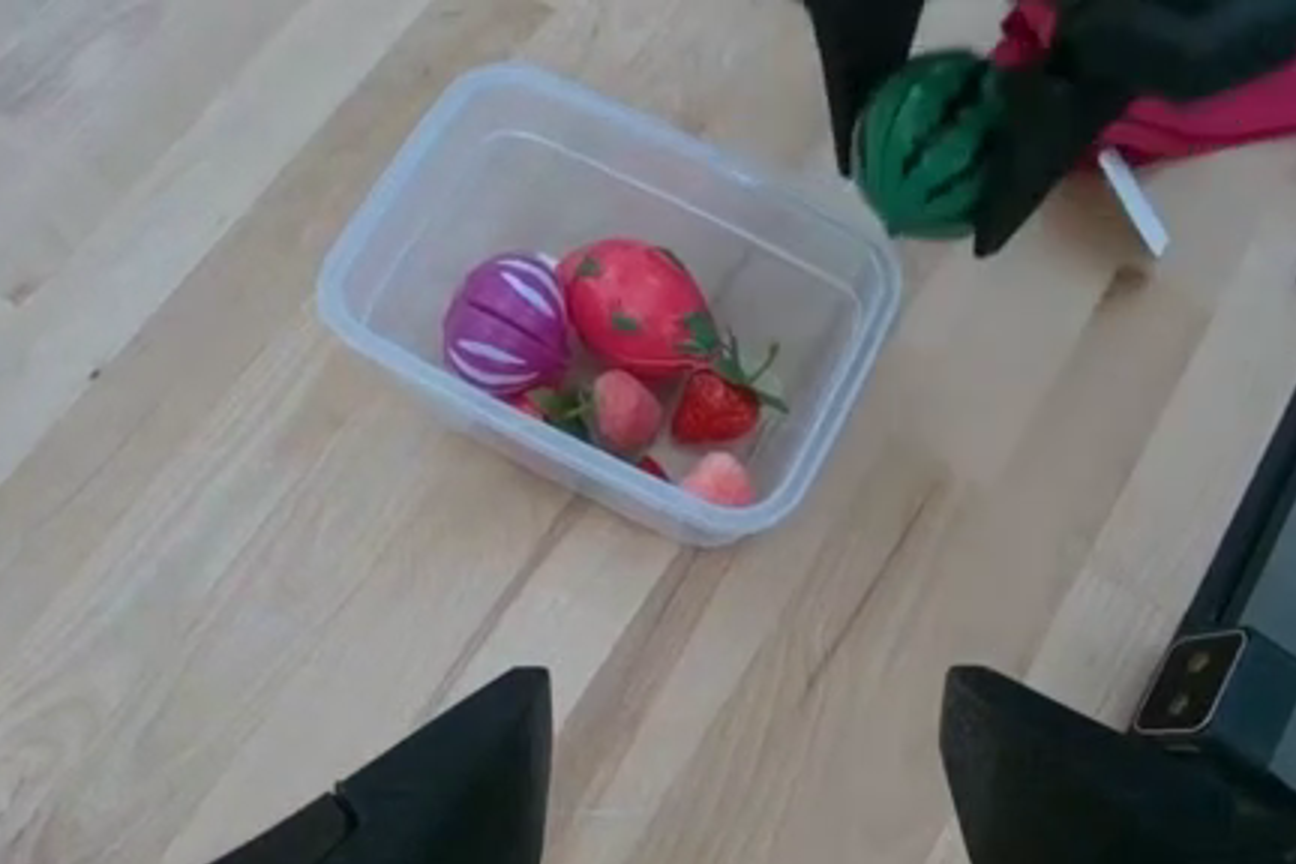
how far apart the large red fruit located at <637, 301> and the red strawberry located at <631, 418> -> 0.043 meters
